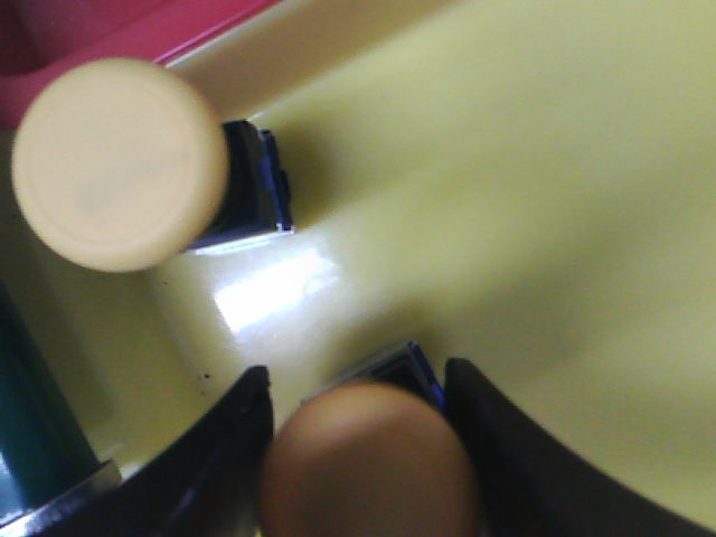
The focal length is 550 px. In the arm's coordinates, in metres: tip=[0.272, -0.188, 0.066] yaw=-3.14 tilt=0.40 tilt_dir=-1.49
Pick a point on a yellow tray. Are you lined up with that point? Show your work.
Yellow tray: at (500, 162)
Spot straight below the gripper: (368, 406)
Offset right in the picture ≈ 0.041 m
Offset up in the picture ≈ 0.062 m
Picture right, in the arm's axes = (cos(yaw), sin(yaw)) = (cos(-3.14), sin(-3.14)) = (-1.000, -0.002)
Picture up, in the arm's axes = (-sin(yaw), cos(yaw)) = (0.002, -1.000)
Move = offset right * picture right + offset up * picture up = 0.041 * (-1.000, -0.002) + 0.062 * (0.002, -1.000) = (-0.041, -0.062) m
Target = tip + move = (0.272, -0.188) + (-0.041, -0.062) = (0.231, -0.250) m
Distance to move = sqrt((-0.041)^2 + (-0.062)^2) = 0.074 m
Lined up (within 0.02 m)? 0.074 >= 0.02, so no
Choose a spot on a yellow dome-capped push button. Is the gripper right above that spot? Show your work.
Yellow dome-capped push button: at (120, 159)
Spot straight below the gripper: (368, 406)
Offset right in the picture ≈ -0.042 m
Offset up in the picture ≈ 0.050 m
Picture right, in the arm's axes = (cos(yaw), sin(yaw)) = (cos(-3.14), sin(-3.14)) = (-1.000, -0.002)
Picture up, in the arm's axes = (-sin(yaw), cos(yaw)) = (0.002, -1.000)
Move = offset right * picture right + offset up * picture up = -0.042 * (-1.000, -0.002) + 0.050 * (0.002, -1.000) = (0.042, -0.050) m
Target = tip + move = (0.272, -0.188) + (0.042, -0.050) = (0.314, -0.238) m
Distance to move = sqrt(0.042^2 + (-0.050)^2) = 0.065 m
Lined up (within 0.02 m)? 0.065 >= 0.02, so no
